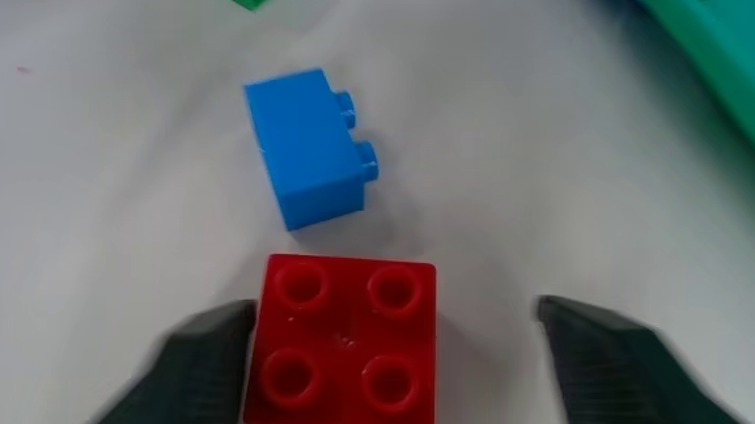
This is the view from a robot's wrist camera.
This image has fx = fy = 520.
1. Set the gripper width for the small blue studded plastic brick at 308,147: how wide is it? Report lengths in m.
My estimate is 0.020 metres.
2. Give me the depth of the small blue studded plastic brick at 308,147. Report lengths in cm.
Approximately 11.2 centimetres.
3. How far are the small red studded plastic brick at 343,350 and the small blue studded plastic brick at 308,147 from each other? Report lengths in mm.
Approximately 46 millimetres.
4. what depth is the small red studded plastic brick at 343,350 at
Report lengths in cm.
Somewhere near 9.1 centimetres.
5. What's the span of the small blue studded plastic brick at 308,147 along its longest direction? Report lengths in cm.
Probably 3.4 centimetres.
